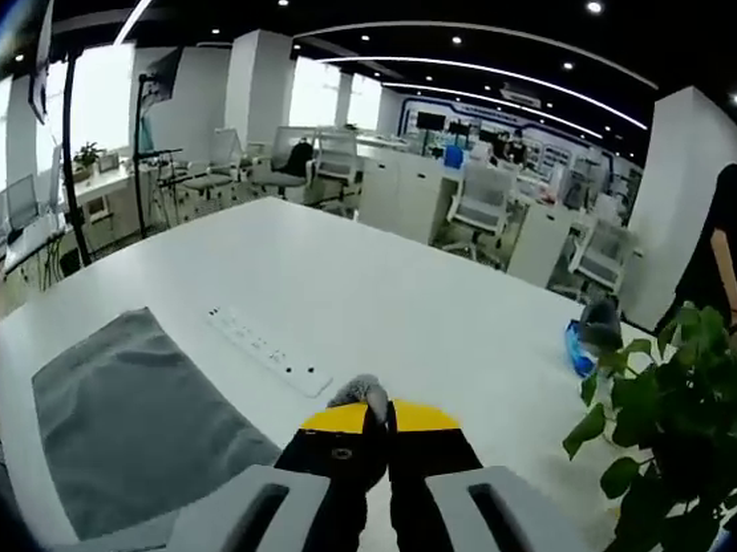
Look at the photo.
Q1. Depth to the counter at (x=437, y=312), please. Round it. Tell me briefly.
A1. Roughly 0.6 metres from the viewpoint.

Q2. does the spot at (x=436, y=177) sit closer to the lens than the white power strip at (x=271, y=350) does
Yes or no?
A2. no

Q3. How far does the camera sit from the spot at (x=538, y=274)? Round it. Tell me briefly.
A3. The camera is 2.2 metres from the spot at (x=538, y=274).

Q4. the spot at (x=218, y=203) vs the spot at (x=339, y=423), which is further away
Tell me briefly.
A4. The spot at (x=218, y=203) is further.

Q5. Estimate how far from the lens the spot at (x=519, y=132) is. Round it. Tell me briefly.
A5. It's roughly 5.2 metres from the lens.

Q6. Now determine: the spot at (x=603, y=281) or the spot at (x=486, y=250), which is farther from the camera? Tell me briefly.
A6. The farther one is the spot at (x=486, y=250).

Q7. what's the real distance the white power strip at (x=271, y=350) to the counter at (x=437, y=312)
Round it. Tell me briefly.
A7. The distance is about 0.3 metres.

